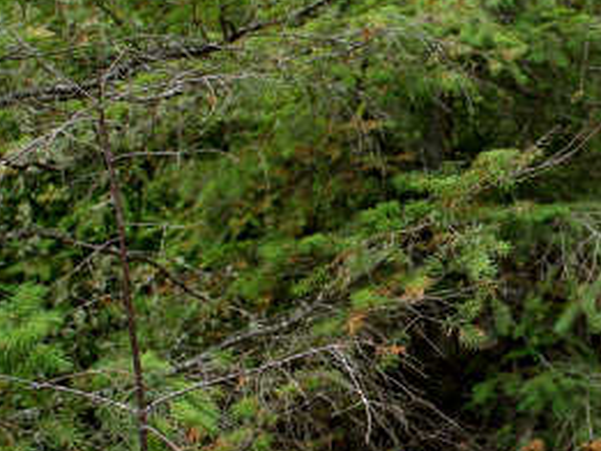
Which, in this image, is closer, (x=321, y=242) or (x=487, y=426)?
(x=321, y=242)

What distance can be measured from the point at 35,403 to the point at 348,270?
4.86 ft

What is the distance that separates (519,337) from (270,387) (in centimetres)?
191

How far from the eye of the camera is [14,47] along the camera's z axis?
4.82m

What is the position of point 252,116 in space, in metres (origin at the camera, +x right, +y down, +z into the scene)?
(-0.20, -0.50, 5.37)

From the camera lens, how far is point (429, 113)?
21.6 ft

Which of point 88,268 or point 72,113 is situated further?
point 88,268

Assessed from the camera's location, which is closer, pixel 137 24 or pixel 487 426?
pixel 137 24

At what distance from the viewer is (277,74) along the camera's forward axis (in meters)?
4.50

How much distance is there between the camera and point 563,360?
642 centimetres

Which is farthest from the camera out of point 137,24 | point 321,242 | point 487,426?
point 487,426

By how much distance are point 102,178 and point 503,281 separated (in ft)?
7.23

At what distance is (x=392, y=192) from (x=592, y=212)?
3.66ft

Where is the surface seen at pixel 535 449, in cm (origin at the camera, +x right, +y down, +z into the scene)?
(120, 115, 574)

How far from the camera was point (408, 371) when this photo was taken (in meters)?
6.64

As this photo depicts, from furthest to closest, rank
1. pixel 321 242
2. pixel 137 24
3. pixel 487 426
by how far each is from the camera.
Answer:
pixel 487 426 > pixel 321 242 > pixel 137 24

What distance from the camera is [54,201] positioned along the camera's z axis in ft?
22.0

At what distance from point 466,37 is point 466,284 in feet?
4.59

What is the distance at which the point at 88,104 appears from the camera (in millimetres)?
4416

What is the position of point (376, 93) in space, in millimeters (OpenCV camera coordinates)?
(400, -677, 5871)

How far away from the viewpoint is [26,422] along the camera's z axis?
4189 mm

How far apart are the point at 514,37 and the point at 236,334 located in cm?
193

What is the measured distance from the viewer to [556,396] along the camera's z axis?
6.02 m
